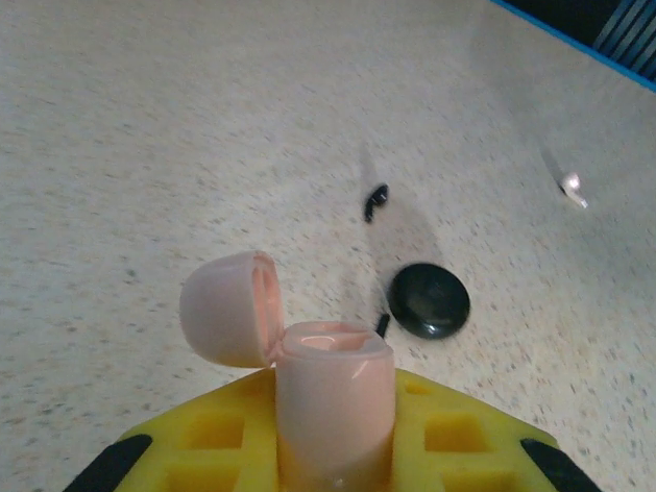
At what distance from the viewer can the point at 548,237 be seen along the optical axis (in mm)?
316

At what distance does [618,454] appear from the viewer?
210 mm

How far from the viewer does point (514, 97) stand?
1.538ft

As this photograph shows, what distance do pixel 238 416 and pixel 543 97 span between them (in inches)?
21.37

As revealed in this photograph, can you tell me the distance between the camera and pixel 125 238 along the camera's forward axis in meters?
0.243

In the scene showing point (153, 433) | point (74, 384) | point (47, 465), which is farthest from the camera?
point (74, 384)

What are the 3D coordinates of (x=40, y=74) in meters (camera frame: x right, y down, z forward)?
(-0.238, -0.142, 0.332)

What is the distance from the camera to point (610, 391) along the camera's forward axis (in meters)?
0.234

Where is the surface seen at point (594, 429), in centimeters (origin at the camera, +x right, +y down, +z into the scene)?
(14.4, 9.9, 21.7)

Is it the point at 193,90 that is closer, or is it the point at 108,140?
the point at 108,140

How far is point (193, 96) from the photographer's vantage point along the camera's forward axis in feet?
1.153

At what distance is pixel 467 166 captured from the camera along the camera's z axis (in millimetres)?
359

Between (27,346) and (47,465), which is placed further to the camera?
(27,346)

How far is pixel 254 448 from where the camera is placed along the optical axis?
0.198 feet

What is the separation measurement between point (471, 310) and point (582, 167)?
0.795 ft

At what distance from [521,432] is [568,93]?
56.8 cm

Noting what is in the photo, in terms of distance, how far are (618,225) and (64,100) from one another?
46.7cm

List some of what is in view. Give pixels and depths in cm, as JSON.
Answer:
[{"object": "charging case", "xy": [331, 375], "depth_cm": 5.9}]
